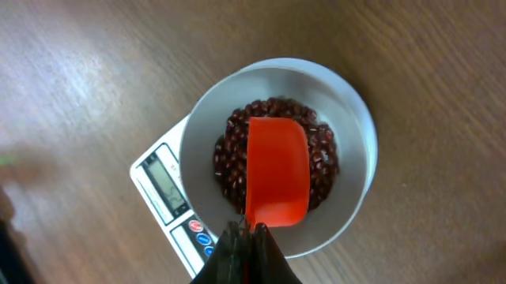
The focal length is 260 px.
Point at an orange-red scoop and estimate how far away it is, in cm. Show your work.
Pixel: (278, 155)
Edges: (247, 172), (309, 172)
Size in the image = 309 − 247 = 62 px
Physical size ≈ 2.7 cm
Depth = focal length × physical size / size in the image = 260 × 2.7 / 62 = 11.3 cm
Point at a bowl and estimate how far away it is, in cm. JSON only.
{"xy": [261, 82], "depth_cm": 17.6}
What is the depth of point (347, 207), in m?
0.155
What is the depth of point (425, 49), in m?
0.210
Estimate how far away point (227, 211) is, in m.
0.187
